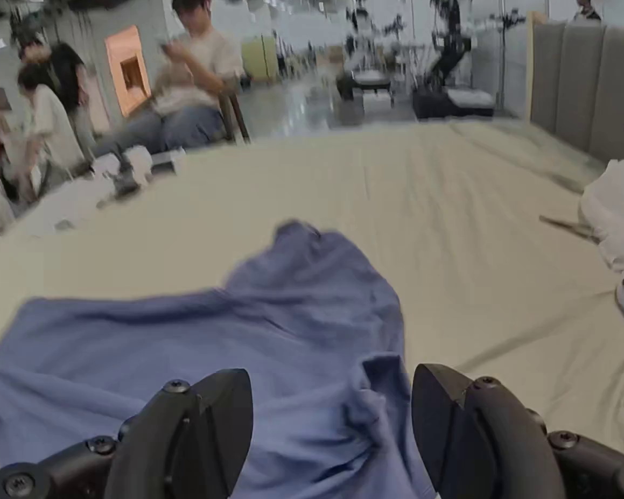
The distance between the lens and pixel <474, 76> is 3245 mm.
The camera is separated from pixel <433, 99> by 2104 mm.
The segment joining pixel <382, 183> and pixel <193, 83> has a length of 1265 mm.
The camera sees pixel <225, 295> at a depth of 356 mm.
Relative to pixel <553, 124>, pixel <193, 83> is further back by 662 mm.
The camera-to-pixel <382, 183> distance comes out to 569 mm.
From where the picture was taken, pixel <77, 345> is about 333 mm away.
